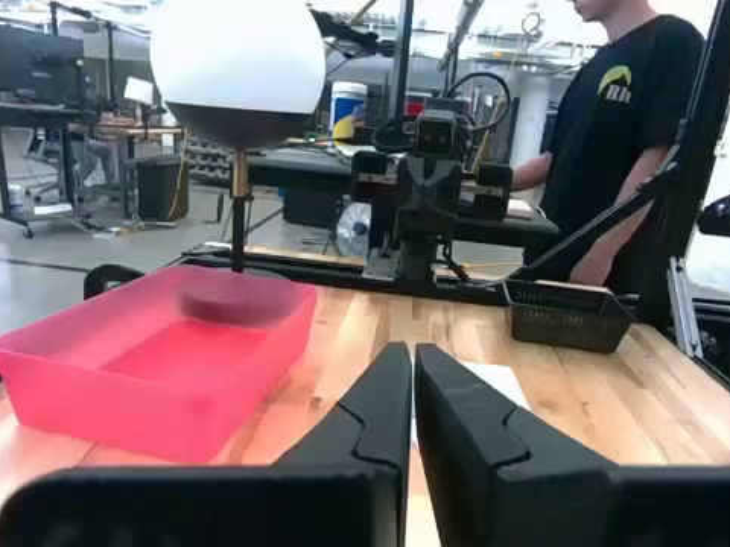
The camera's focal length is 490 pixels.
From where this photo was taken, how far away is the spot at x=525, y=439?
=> 2.5 in
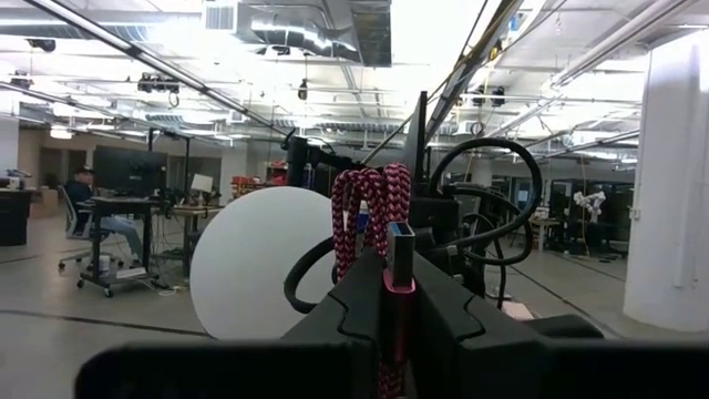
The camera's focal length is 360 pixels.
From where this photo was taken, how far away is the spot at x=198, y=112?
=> 218.0 in
